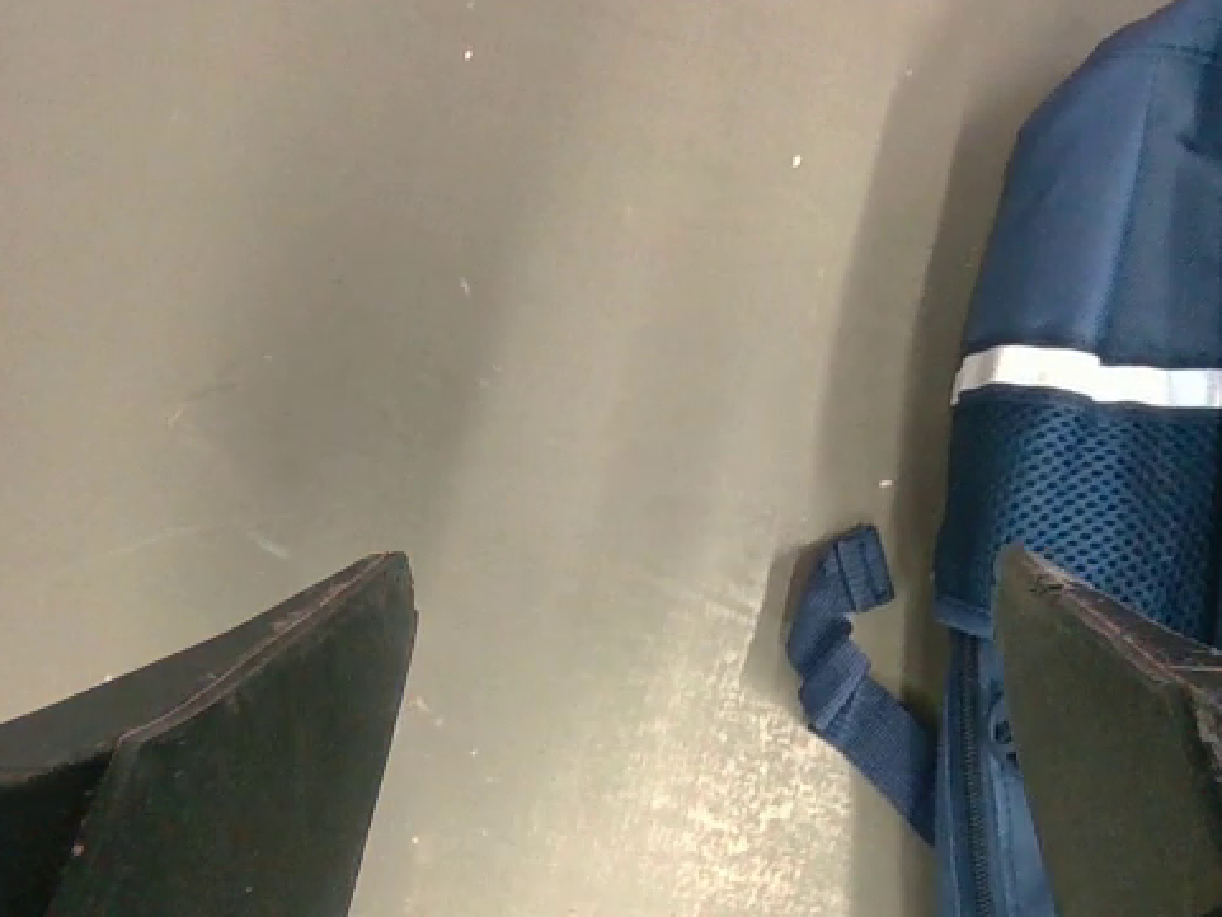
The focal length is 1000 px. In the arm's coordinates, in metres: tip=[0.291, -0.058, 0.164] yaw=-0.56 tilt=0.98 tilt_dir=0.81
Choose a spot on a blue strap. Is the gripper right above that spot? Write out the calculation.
Blue strap: pixel (849, 709)
Spot straight below the gripper: (560, 555)
Error right in the picture ~ 0.088 m
Error up in the picture ~ -0.048 m
Picture right, in the arm's axes = (cos(yaw), sin(yaw)) = (cos(-0.56), sin(-0.56)) = (0.847, -0.531)
Picture up, in the arm's axes = (-sin(yaw), cos(yaw)) = (0.531, 0.847)
Move = error right * picture right + error up * picture up = 0.088 * (0.847, -0.531) + (-0.048) * (0.531, 0.847) = (0.049, -0.087) m
Goal = tip + move = (0.291, -0.058) + (0.049, -0.087) = (0.340, -0.145) m
Length of the move = sqrt(0.049**2 + (-0.087)**2) = 0.100 m
Lined up (within 0.02 m)? 0.100 >= 0.02, so no
